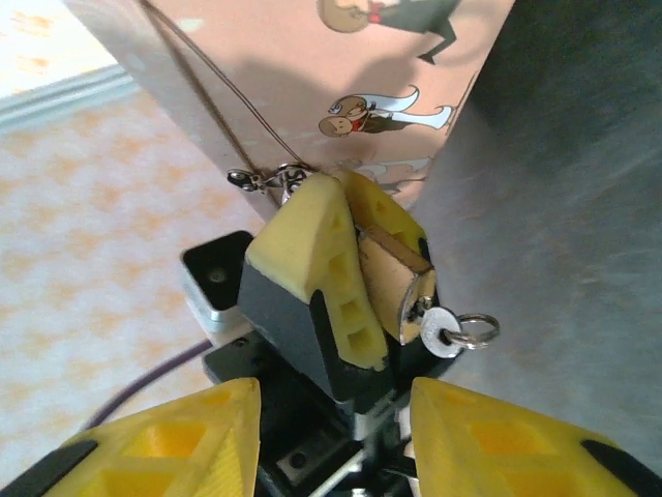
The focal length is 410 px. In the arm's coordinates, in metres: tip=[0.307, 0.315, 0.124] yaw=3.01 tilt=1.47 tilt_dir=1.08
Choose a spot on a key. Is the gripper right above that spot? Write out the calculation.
Key: pixel (439, 327)
Going straight down, the gripper lands: right of the picture
Gap right in the picture ~ -0.001 m
Gap up in the picture ~ -0.024 m
Picture right, in the arm's axes = (cos(yaw), sin(yaw)) = (cos(3.01), sin(3.01)) = (-0.991, 0.131)
Picture up, in the arm's axes = (-sin(yaw), cos(yaw)) = (-0.131, -0.991)
Move = gap right * picture right + gap up * picture up = -0.001 * (-0.991, 0.131) + (-0.024) * (-0.131, -0.991) = (0.004, 0.024) m
Goal = tip + move = (0.307, 0.315) + (0.004, 0.024) = (0.311, 0.339) m
Length of the move = sqrt(0.004**2 + 0.024**2) = 0.024 m
Lined up (within 0.02 m)? 0.024 >= 0.02, so no
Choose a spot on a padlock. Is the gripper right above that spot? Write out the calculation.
Padlock: pixel (386, 281)
Going straight down, the gripper lands: right of the picture
Gap right in the picture ~ -0.017 m
Gap up in the picture ~ -0.031 m
Picture right, in the arm's axes = (cos(yaw), sin(yaw)) = (cos(3.01), sin(3.01)) = (-0.991, 0.131)
Picture up, in the arm's axes = (-sin(yaw), cos(yaw)) = (-0.131, -0.991)
Move = gap right * picture right + gap up * picture up = -0.017 * (-0.991, 0.131) + (-0.031) * (-0.131, -0.991) = (0.021, 0.028) m
Goal = tip + move = (0.307, 0.315) + (0.021, 0.028) = (0.328, 0.343) m
Length of the move = sqrt(0.021**2 + 0.028**2) = 0.035 m
Lined up (within 0.02 m)? 0.035 >= 0.02, so no
